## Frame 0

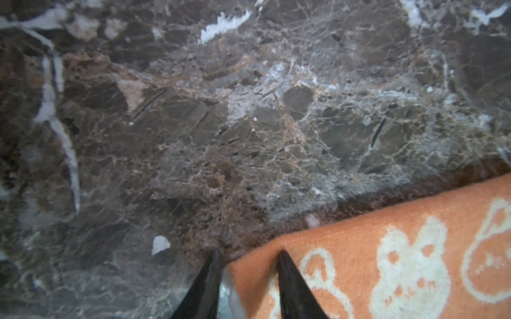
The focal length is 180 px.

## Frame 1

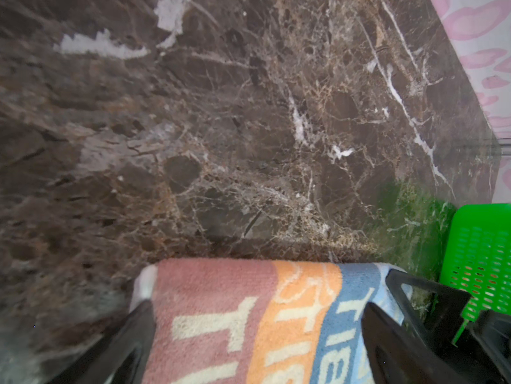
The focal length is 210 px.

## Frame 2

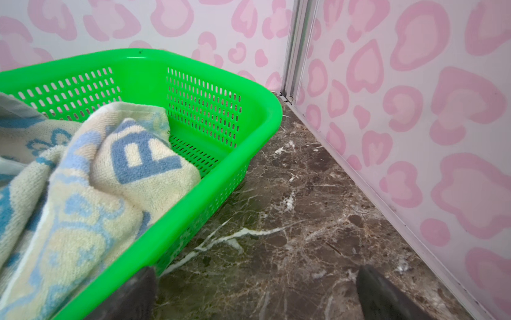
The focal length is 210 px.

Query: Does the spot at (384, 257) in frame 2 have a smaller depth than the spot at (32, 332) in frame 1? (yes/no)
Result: no
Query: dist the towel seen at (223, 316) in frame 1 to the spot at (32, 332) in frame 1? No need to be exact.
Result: 7 centimetres
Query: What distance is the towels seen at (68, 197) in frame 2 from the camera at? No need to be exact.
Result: 13 centimetres
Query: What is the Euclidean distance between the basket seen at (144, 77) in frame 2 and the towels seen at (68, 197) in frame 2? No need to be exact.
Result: 22 centimetres
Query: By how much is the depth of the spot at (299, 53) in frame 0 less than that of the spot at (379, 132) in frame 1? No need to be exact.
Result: 10 centimetres
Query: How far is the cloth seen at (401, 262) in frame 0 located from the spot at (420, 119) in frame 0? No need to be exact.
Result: 8 centimetres
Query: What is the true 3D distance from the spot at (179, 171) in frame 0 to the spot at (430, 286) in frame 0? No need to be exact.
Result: 15 centimetres
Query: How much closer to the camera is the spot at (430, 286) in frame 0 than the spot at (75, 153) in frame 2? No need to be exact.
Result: 4 centimetres
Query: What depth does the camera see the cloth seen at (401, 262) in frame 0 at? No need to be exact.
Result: 10 centimetres
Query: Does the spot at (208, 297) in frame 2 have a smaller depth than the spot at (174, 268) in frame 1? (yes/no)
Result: no
